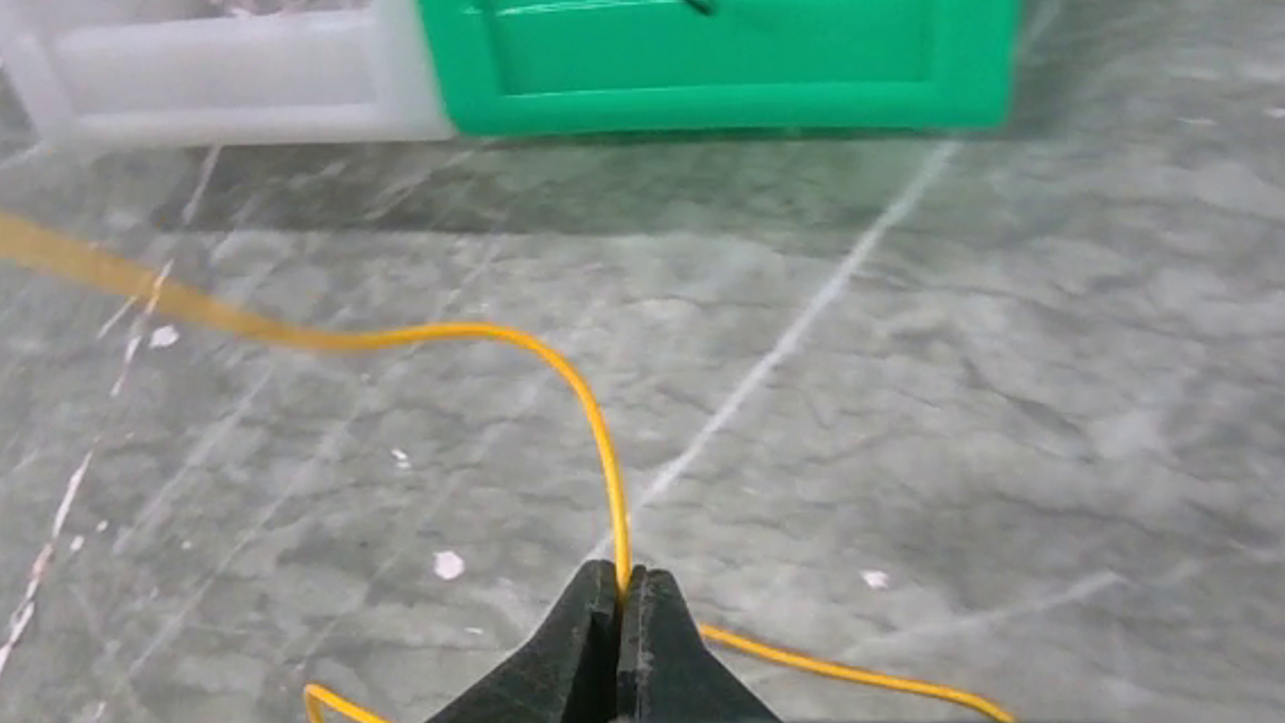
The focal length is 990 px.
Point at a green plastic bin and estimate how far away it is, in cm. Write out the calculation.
Location: (828, 50)
Edges: (427, 33), (1014, 33)
Size in the image = 1014 - 427 = 587 px
True size ~ 11.9 cm
Distance = focal length * true size / size in the image = 990 * 11.9 / 587 = 20.1 cm
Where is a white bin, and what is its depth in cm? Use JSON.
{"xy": [146, 66], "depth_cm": 23.6}
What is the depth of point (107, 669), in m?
0.25
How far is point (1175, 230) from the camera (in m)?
0.20
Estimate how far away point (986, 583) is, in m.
0.20
